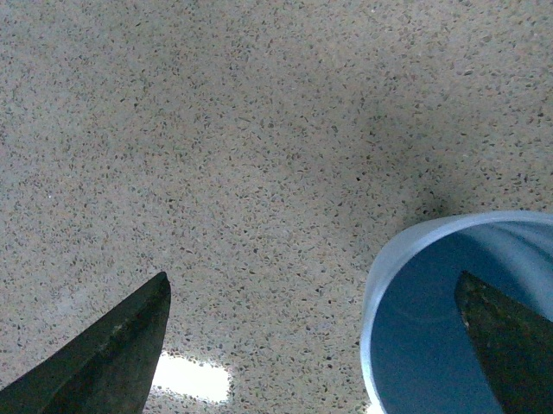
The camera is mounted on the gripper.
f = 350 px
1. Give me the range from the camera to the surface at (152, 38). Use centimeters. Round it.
~23 centimeters.
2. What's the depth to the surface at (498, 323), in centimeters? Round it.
~8 centimeters.
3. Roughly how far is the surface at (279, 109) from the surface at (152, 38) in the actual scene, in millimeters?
~104 millimeters.
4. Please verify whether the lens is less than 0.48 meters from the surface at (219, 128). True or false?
True.
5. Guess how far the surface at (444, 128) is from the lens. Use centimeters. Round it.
~19 centimeters.
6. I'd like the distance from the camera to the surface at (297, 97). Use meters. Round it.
~0.21 meters.
